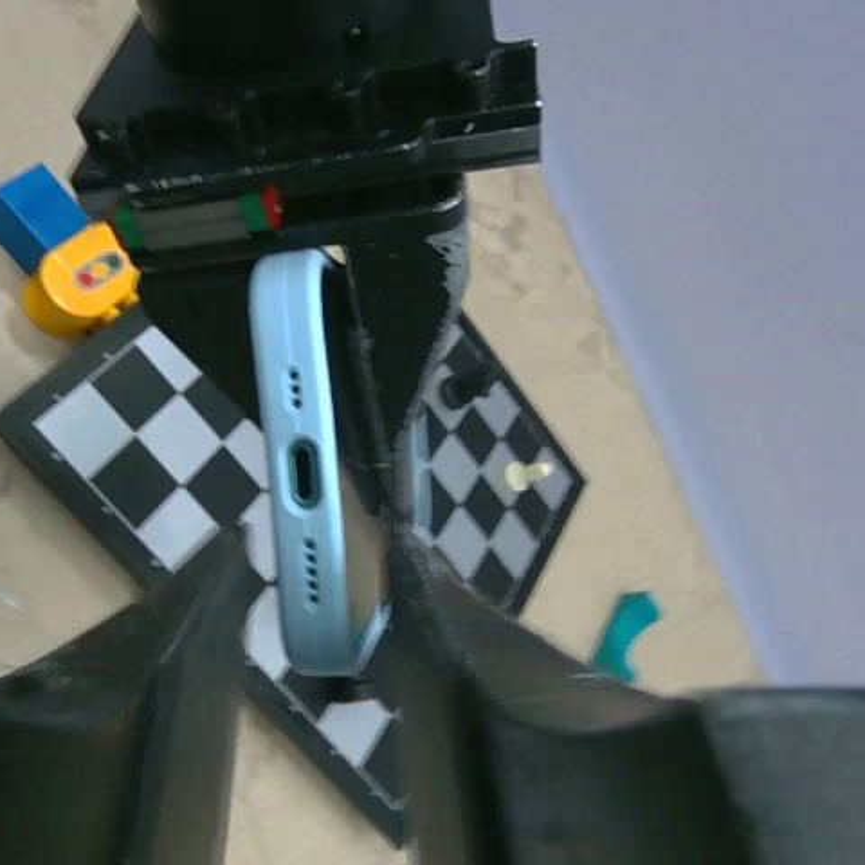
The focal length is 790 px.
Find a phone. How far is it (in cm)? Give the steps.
Position in the image: (332, 545)
Endpoints: (299, 251), (341, 674)
Size in pixels = √((341 − 299)² + (674 − 251)²) = 425 px
True size ≈ 7.3 cm
Depth = focal length × true size ÷ size in pixels = 790 × 7.3 ÷ 425 = 13.6 cm
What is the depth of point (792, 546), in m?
0.711
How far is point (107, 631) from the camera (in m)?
0.092
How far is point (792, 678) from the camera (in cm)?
75.2
